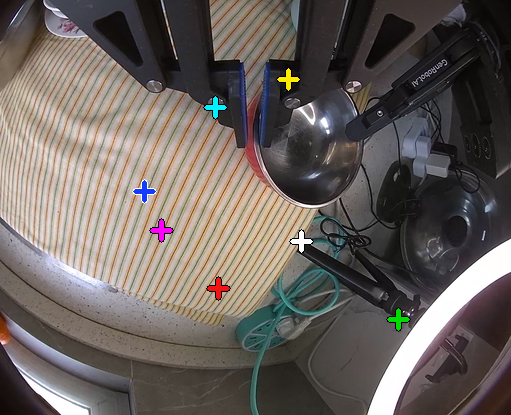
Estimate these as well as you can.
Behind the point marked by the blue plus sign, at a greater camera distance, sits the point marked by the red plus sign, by 0.06 metres.
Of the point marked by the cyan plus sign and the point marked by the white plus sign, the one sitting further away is the point marked by the white plus sign.
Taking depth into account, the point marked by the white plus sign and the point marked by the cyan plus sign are 0.21 metres apart.
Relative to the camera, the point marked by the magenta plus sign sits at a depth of 0.17 metres.
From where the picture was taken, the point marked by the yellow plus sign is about 0.07 metres away.
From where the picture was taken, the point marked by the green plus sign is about 0.22 metres away.
